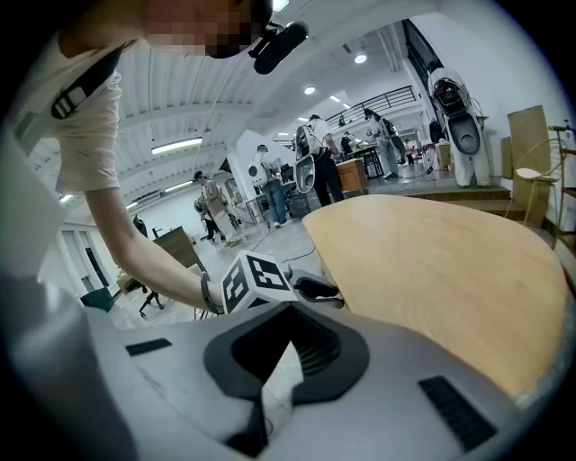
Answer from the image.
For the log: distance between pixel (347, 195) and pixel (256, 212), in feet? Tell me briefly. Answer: Best guess: 10.0 ft.
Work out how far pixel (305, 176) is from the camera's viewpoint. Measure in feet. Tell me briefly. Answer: It's roughly 5.2 ft from the lens.
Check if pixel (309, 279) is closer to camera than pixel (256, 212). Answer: Yes.
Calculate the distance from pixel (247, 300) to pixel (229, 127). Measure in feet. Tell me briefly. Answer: My estimate is 14.6 ft.
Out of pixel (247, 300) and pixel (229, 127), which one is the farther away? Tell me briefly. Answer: Farther: pixel (229, 127)
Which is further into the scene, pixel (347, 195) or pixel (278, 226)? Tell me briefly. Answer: The more distant is pixel (278, 226).
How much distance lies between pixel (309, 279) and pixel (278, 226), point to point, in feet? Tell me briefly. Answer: Close to 8.4 ft.
